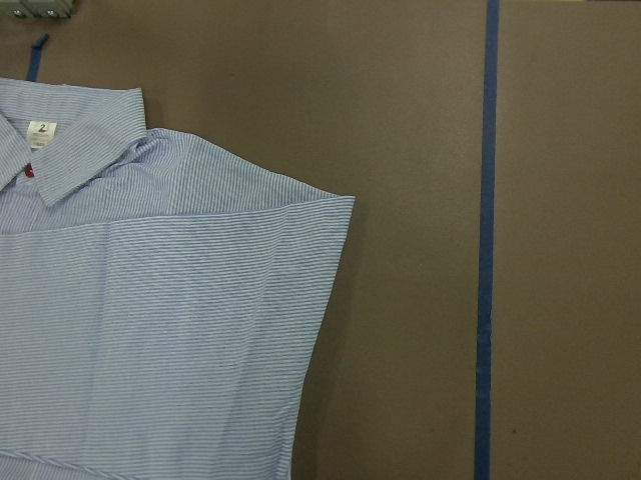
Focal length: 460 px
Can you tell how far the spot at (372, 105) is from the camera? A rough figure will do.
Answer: 378 millimeters
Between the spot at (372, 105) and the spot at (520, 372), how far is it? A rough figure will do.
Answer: 231 millimeters
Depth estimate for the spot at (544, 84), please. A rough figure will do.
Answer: 369 millimeters
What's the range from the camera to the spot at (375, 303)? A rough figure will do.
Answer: 340 millimeters
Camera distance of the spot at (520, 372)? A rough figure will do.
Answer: 320 millimeters
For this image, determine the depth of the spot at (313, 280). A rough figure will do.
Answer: 347 millimeters
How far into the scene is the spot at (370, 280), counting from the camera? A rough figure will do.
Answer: 344 millimeters
